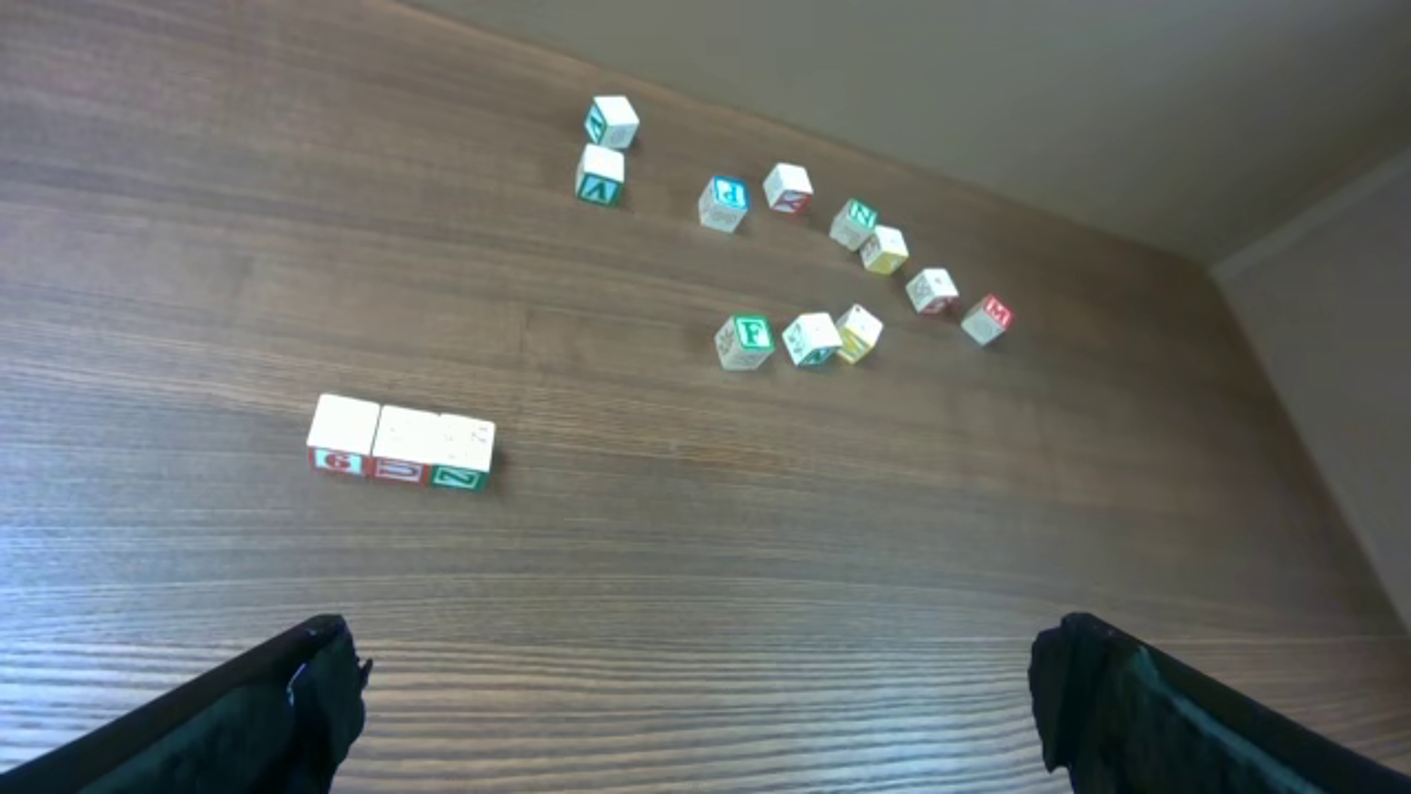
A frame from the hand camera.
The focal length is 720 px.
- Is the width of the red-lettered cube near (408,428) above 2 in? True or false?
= False.
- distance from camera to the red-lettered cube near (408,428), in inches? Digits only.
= 15.0
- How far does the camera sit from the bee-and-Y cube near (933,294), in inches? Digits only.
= 25.5
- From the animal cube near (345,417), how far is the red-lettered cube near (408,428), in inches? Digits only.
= 1.2
